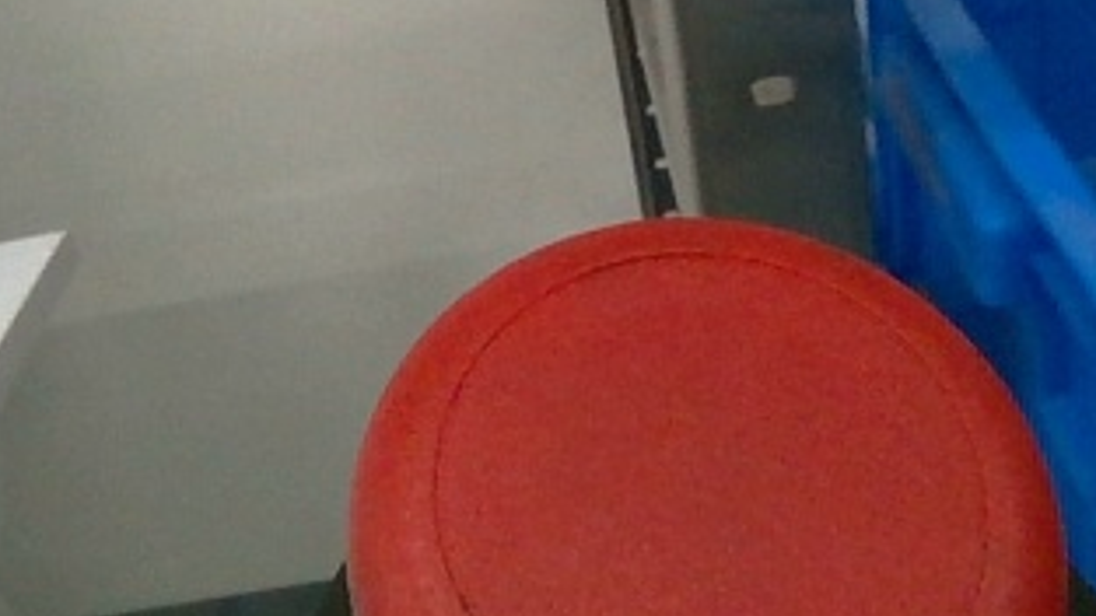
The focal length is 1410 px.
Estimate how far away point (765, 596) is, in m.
0.07
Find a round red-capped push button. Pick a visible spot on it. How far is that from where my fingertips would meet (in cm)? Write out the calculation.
Where the fingertips would meet: at (666, 488), depth ≈ 10.0 cm
Round red-capped push button: at (709, 537), depth ≈ 6.7 cm
Ahead = object depth − fingertip depth = 6.7 − 10.0 = -3.3 cm
Right of the fingertips ≈ -0.1 cm
Down from the fingertips ≈ -0.5 cm
Straight-line distance = √(ahead² + right² + down²) = √((-3.3)² + (-0.1)² + (-0.5)²) = 3.3 cm
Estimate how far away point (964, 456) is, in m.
0.07
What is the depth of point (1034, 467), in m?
0.07
